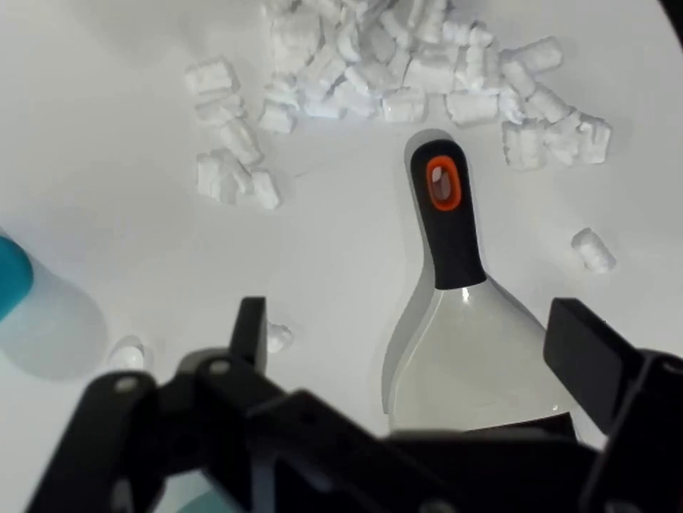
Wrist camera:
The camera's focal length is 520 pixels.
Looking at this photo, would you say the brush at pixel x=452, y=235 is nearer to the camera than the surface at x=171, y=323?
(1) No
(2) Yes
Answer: 2
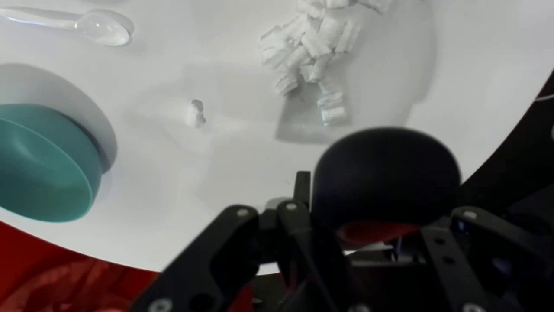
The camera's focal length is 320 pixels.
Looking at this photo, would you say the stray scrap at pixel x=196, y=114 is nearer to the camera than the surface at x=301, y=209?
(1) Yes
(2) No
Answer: 2
